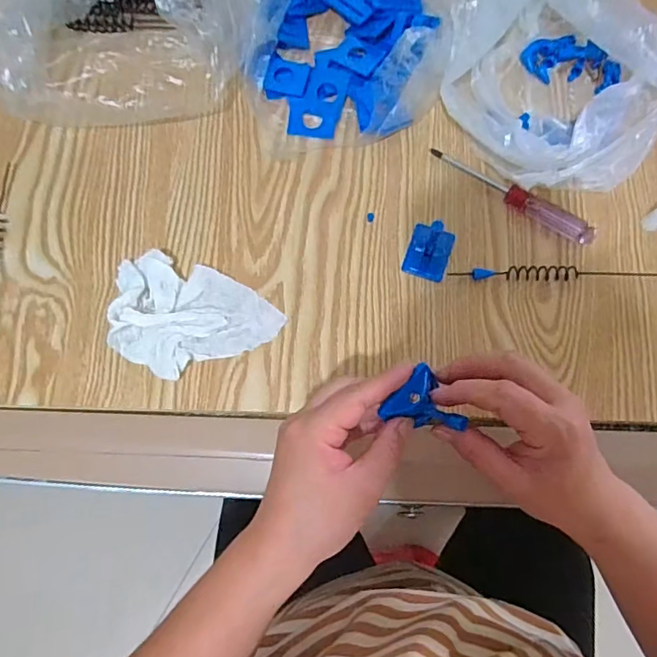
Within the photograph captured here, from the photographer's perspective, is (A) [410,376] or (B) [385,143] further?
(B) [385,143]

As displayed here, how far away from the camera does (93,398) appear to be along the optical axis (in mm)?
406

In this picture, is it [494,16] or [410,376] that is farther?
[494,16]

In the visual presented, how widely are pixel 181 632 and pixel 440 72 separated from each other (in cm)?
47.6

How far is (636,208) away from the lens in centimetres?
43.4

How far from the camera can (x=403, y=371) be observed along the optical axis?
314mm

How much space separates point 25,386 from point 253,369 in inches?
6.96

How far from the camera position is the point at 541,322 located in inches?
16.04

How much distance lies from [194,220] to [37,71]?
0.575 feet

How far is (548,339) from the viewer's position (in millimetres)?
403

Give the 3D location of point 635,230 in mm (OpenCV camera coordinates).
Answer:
(259, -81, 428)

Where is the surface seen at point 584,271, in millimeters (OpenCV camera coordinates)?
(211, -45, 418)

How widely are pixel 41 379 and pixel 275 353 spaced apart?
18.2cm

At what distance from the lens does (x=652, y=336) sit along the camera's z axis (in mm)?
400

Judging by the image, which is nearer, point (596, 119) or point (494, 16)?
point (596, 119)

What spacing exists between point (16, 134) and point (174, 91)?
0.141 m

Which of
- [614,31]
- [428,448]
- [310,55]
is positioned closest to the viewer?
[428,448]

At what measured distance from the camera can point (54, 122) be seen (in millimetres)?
480

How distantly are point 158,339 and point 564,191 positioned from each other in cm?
35.7

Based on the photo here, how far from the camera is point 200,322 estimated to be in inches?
16.26

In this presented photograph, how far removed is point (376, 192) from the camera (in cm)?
45.0

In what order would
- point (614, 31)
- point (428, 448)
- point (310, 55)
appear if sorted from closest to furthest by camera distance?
point (428, 448) < point (614, 31) < point (310, 55)

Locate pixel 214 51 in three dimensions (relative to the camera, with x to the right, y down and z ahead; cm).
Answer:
(-9.0, -21.9, 44.1)
